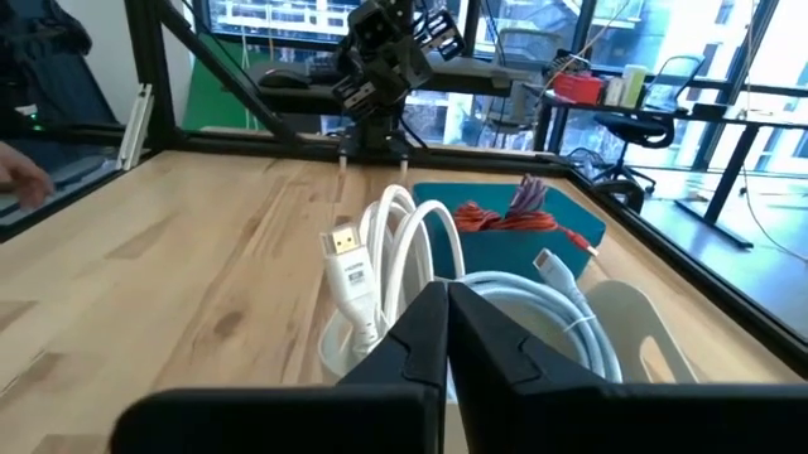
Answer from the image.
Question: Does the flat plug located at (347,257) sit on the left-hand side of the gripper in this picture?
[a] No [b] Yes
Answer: [b] Yes

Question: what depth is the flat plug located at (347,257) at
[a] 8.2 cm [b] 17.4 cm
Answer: [b] 17.4 cm

